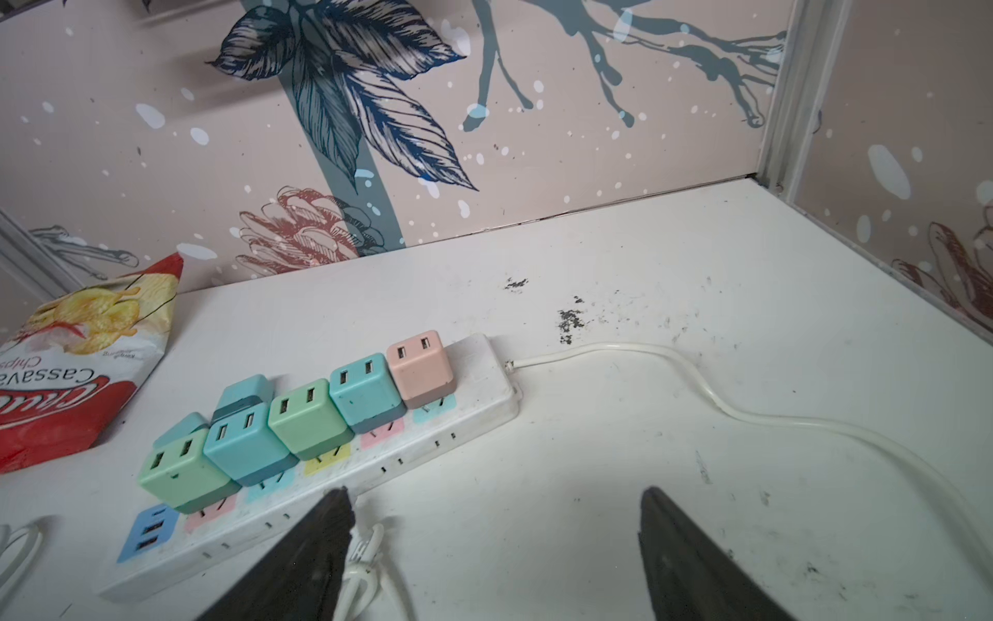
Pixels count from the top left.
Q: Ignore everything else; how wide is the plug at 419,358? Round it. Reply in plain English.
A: From the image, the width of the plug at 419,358 is estimated at 4 cm.
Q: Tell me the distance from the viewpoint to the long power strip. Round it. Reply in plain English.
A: The long power strip lies at roughly 23 cm from the camera.
